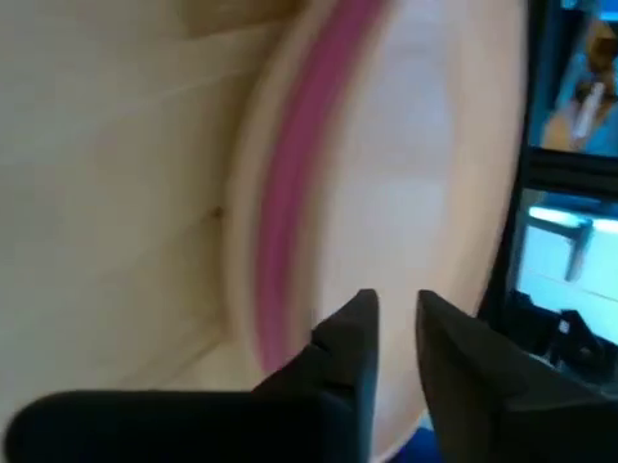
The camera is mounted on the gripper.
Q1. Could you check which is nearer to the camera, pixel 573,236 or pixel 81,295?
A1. pixel 81,295

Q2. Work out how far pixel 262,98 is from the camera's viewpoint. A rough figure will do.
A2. 12 cm

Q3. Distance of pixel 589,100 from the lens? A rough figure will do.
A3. 102 cm

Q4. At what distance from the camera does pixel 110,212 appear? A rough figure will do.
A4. 10 cm

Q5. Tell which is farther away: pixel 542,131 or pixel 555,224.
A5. pixel 555,224

